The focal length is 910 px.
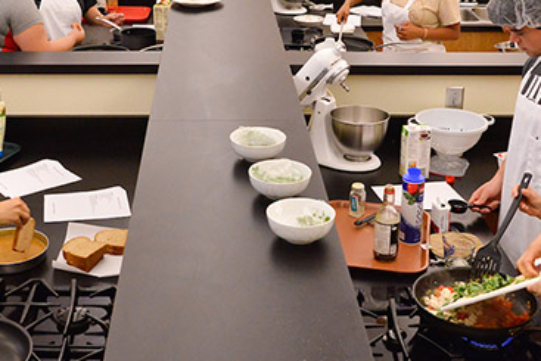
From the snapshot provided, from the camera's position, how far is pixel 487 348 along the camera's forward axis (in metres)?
2.19

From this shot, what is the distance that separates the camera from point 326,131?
317 cm

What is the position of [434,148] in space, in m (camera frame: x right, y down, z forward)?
(0.58, -0.12, 3.25)

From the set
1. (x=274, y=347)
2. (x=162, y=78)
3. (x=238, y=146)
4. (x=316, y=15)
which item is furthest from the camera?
(x=316, y=15)

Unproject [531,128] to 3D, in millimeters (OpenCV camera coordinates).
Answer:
(772, -154, 2732)

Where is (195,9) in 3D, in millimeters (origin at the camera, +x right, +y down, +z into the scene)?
(-323, -737, 3869)

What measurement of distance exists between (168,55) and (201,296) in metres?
1.61

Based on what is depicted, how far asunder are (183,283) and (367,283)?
0.84 metres

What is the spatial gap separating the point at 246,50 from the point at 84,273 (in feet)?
3.68

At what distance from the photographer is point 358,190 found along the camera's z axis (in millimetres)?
2774

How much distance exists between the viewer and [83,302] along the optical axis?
2.42 m

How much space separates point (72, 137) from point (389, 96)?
48.7 inches

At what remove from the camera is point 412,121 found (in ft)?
10.8

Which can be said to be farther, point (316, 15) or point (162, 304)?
point (316, 15)

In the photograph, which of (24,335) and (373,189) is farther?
(373,189)

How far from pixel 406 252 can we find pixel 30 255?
1088 millimetres

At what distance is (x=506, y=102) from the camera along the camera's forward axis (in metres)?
3.56

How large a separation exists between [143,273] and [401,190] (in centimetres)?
126

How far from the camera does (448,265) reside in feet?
8.17

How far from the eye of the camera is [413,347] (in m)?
2.24

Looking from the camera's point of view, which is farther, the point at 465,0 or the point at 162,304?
the point at 465,0

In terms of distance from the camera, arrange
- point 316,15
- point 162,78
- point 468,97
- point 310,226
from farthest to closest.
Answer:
point 316,15, point 468,97, point 162,78, point 310,226

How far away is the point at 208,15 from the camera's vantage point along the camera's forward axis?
12.4ft
